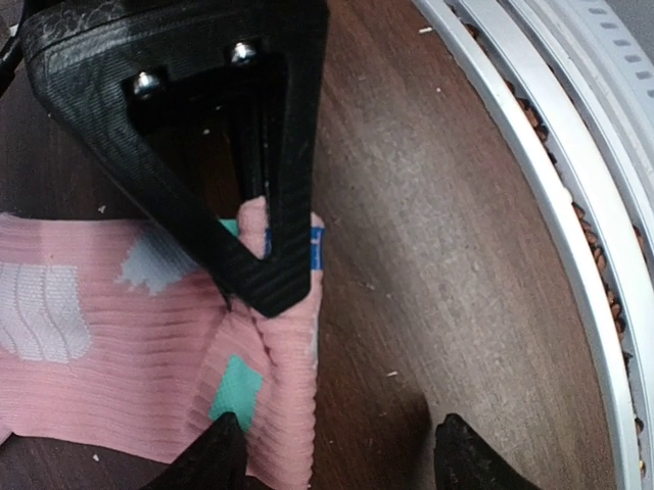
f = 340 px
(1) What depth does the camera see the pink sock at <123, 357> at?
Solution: 4.0 in
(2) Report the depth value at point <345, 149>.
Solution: 4.6 in
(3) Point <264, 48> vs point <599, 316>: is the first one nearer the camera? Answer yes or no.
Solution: yes
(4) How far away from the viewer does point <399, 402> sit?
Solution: 4.1 in
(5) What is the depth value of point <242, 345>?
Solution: 3.7 in
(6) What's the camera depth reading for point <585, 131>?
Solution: 4.5 in
